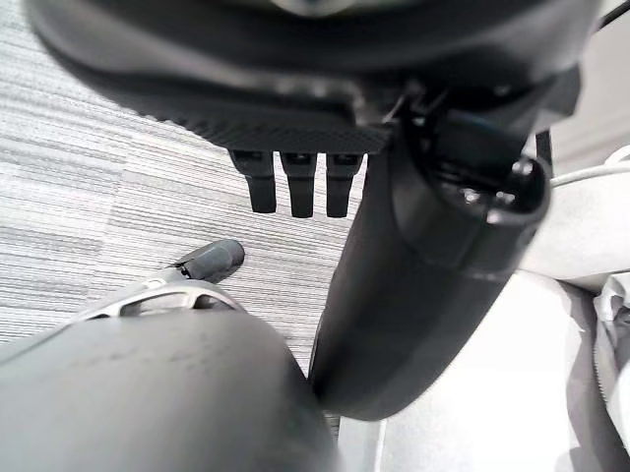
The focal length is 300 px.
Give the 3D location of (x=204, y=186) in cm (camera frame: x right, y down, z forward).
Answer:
(-25.5, -12.5, 60.8)

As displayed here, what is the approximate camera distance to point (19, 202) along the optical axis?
0.49 meters

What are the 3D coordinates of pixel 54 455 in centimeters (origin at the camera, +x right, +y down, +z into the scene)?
(-6.2, 4.7, 6.6)

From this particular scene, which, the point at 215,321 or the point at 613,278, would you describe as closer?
the point at 215,321

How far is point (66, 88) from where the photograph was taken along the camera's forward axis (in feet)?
1.76

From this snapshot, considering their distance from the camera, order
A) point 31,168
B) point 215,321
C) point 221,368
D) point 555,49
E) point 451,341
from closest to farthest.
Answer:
point 555,49, point 451,341, point 221,368, point 215,321, point 31,168

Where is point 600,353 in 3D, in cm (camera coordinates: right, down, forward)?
(38.0, 14.8, 41.5)

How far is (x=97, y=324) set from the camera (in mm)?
123

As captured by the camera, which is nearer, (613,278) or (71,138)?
(613,278)

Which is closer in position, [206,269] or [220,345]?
[220,345]

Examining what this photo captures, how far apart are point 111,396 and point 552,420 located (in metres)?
0.49

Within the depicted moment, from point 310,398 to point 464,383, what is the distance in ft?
1.14

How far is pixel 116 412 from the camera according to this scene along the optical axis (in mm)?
76

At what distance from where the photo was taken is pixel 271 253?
0.65 m

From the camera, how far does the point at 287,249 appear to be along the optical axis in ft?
2.20

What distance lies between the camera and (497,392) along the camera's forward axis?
37.9cm

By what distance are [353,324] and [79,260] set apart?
0.63 m

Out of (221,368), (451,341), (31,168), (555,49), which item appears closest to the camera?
(555,49)

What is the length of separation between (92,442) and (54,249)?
1.998ft

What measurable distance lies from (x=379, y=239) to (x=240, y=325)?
0.281ft

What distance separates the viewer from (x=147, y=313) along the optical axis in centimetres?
18.7

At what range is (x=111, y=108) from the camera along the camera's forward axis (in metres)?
0.56

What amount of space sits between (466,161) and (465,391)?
39.6 cm
